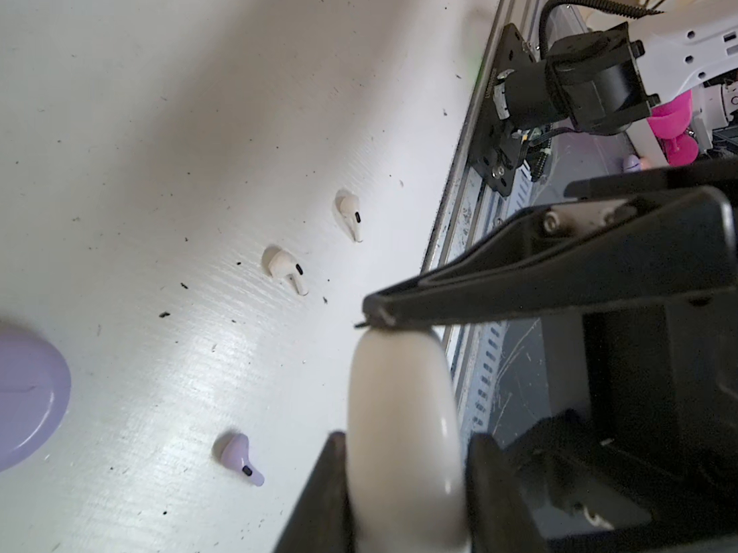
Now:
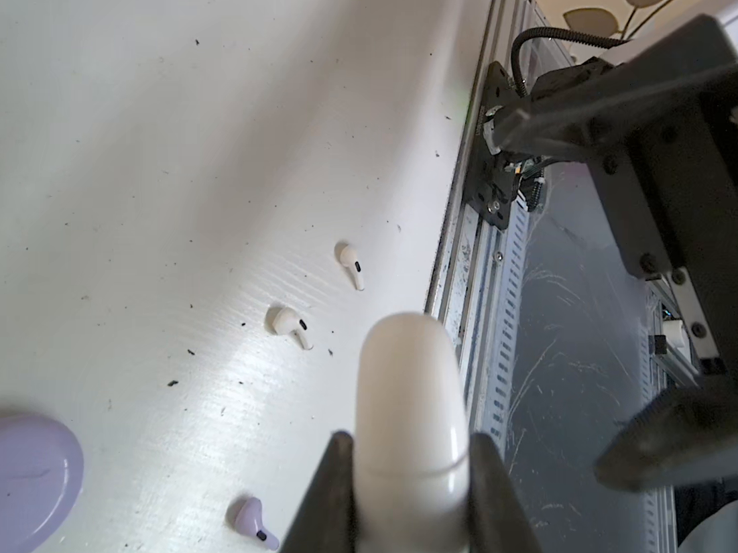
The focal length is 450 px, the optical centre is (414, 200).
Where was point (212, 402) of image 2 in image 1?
[203, 337]
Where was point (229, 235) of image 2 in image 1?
[228, 172]
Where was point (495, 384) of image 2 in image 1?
[486, 347]
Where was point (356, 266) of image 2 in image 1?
[356, 217]
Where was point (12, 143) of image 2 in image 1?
[3, 50]
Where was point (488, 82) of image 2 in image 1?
[501, 44]
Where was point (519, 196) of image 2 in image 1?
[524, 164]
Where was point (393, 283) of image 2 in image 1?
[392, 238]
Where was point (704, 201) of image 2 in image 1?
moved
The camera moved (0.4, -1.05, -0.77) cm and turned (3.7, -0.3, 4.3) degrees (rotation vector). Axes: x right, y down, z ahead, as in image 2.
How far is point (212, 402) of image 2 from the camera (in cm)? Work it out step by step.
In image 1: (203, 337)
Lens distortion: small, but non-square pixels can throw off triangulation
Depth ≈ 24.7 cm
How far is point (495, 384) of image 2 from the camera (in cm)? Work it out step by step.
In image 1: (486, 347)
Lens distortion: small, but non-square pixels can throw off triangulation
Depth ≈ 42.1 cm
